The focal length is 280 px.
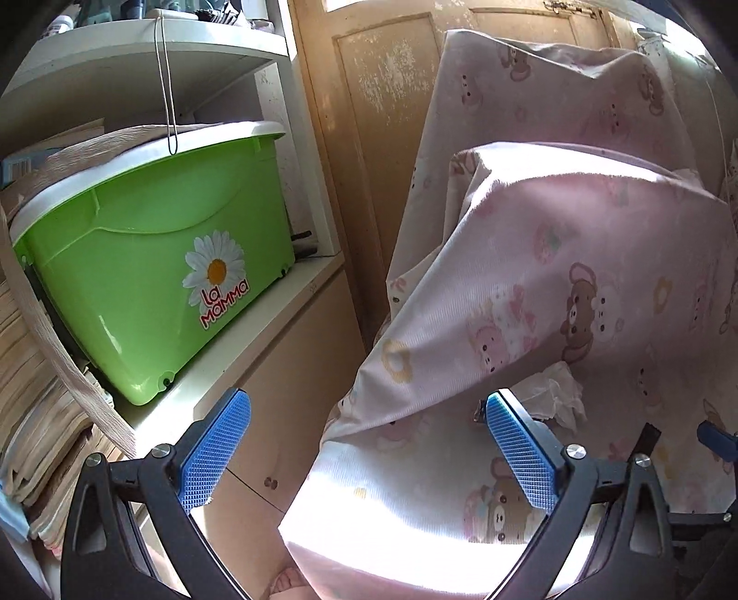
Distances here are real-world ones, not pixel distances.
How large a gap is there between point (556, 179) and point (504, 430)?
0.172m

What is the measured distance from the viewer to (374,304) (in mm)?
816

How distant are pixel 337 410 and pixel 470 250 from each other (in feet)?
0.592

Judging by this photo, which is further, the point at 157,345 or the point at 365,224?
the point at 365,224

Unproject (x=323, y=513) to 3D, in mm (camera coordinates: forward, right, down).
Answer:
(170, -33, 153)

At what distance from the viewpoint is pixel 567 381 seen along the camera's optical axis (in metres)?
0.188

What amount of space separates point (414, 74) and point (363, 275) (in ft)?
1.750

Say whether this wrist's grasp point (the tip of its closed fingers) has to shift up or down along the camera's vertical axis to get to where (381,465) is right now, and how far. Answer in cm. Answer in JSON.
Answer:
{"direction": "down", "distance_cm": 9.0}

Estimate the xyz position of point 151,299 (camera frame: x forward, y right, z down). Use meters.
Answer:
(0.253, -0.243, -0.009)

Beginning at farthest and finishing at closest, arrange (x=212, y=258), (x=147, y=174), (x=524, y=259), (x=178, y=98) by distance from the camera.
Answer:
(x=178, y=98)
(x=212, y=258)
(x=147, y=174)
(x=524, y=259)

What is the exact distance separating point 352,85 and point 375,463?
2.279 feet

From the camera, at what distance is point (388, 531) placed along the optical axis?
0.153 metres

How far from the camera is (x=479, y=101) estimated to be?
28.9 centimetres

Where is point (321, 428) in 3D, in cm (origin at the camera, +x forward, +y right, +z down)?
(51.4, -8.9, 23.5)

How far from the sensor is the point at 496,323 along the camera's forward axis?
20.4cm

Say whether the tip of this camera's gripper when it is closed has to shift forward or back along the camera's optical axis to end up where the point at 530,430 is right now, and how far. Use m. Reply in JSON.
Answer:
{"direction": "back", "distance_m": 0.057}

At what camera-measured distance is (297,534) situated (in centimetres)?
15.6

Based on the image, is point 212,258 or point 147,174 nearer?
point 147,174

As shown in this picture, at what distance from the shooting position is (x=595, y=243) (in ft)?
0.547

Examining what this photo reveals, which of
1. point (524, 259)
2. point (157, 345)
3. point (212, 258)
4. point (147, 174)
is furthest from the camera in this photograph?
point (212, 258)

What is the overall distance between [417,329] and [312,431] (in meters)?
0.374

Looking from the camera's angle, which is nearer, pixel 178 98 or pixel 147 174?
pixel 147 174

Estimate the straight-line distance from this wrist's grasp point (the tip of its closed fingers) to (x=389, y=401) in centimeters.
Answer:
9.9

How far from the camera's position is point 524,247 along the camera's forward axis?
179 mm

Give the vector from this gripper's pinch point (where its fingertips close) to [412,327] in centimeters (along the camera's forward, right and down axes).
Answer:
(7.9, 3.4, -2.0)

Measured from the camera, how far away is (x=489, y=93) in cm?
28.1

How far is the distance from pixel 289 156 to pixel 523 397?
531mm
